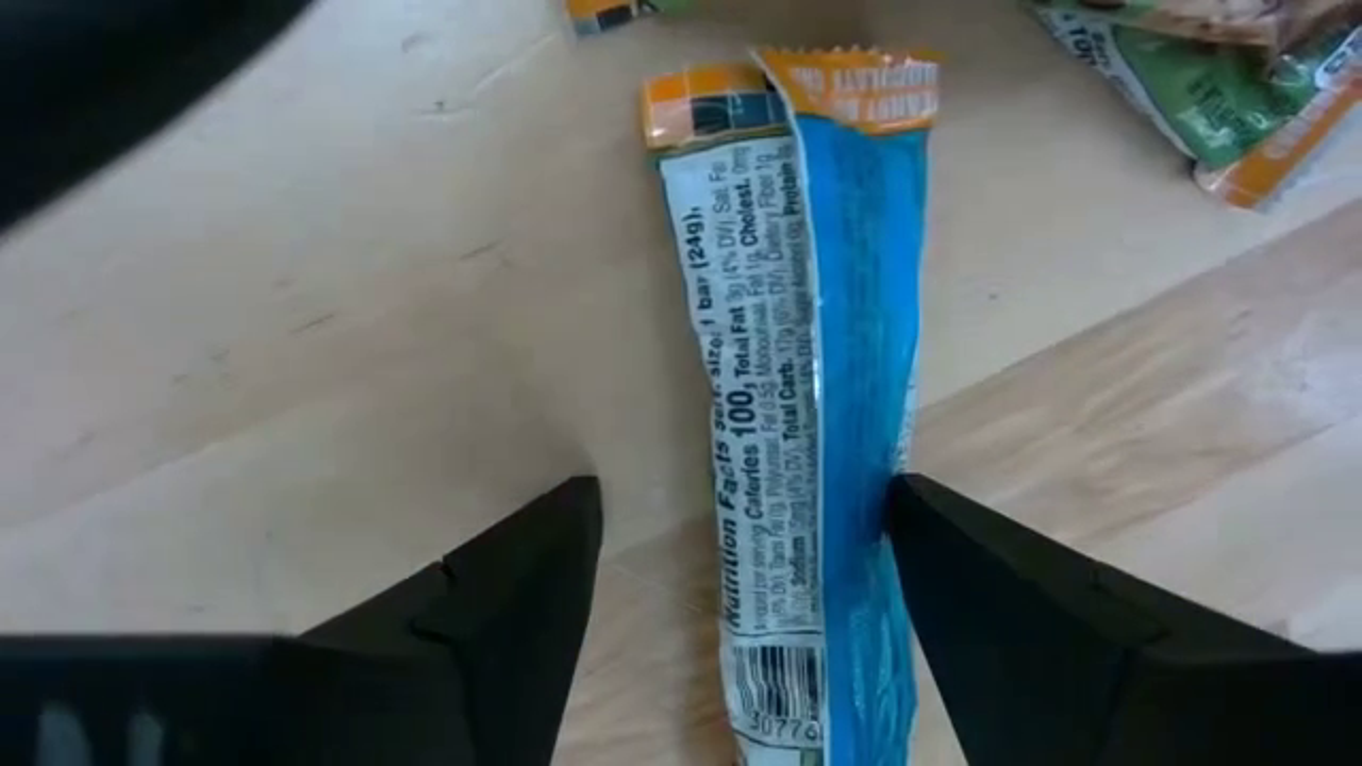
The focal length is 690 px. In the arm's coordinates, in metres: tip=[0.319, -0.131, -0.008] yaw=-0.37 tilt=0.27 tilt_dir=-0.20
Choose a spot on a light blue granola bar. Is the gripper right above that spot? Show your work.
Light blue granola bar: at (805, 405)
Where the gripper would land: (749, 510)
Offset right in the image: about 0.003 m
Offset up in the image: about 0.022 m
Image right, in the arm's axes = (cos(yaw), sin(yaw)) = (cos(-0.37), sin(-0.37)) = (0.932, -0.362)
Image up, in the arm's axes = (-sin(yaw), cos(yaw)) = (0.362, 0.932)
Move = offset right * image right + offset up * image up = 0.003 * (0.932, -0.362) + 0.022 * (0.362, 0.932) = (0.011, 0.019) m
New position = tip + move = (0.319, -0.131) + (0.011, 0.019) = (0.330, -0.112) m
Length of the move = sqrt(0.011^2 + 0.019^2) = 0.022 m
Lined up (within 0.02 m)? 0.022 >= 0.02, so no
